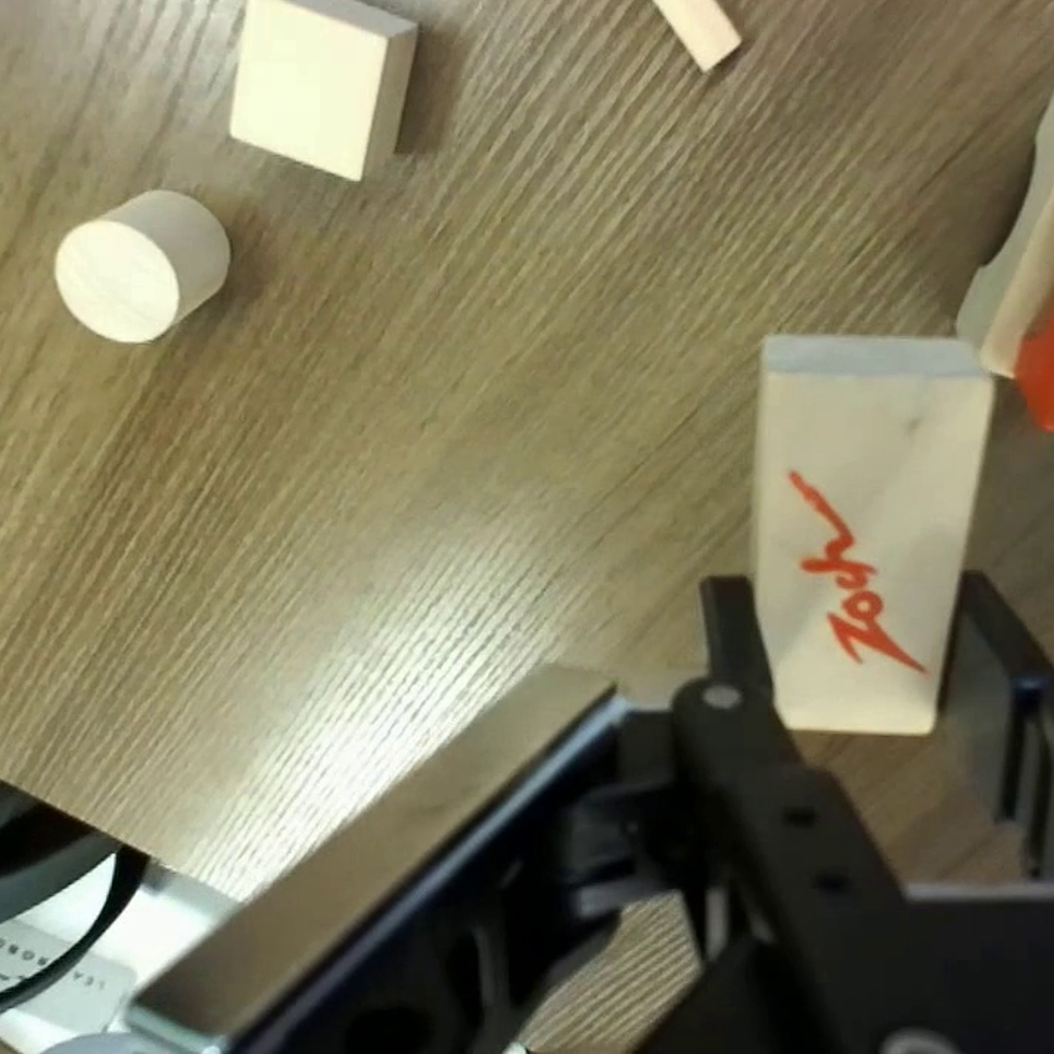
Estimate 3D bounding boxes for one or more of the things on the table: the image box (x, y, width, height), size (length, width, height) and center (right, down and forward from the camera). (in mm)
1. wooden cylinder: [55, 190, 175, 153]; [32, 27, 30]; [-88, -65, 276] mm

